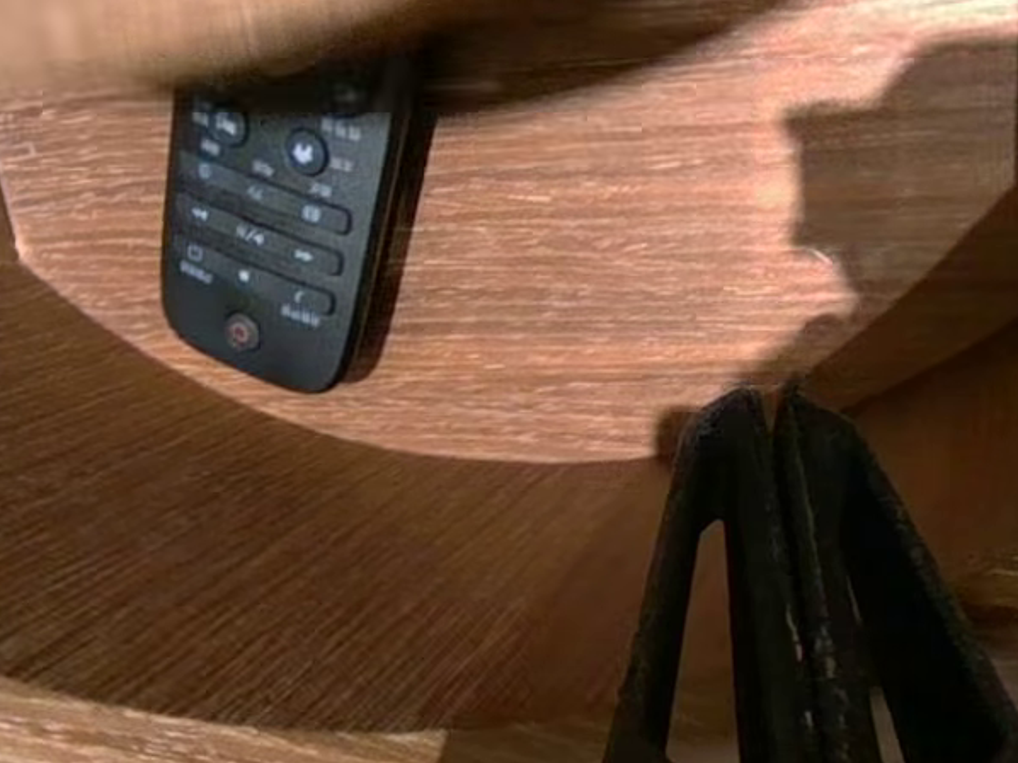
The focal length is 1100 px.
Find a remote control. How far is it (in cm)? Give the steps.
Position in the image: (281, 183)
Opposite edges: (257, 375), (298, 76)
Apparent span = √((298 − 257)² + (375 − 76)²) = 302 px
Real span ≈ 6.0 cm
Depth = focal length × real span / apparent span = 1100 × 6.0 / 302 = 21.9 cm
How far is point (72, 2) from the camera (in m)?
0.12
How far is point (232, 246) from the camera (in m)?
0.22
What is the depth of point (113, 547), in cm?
18.6
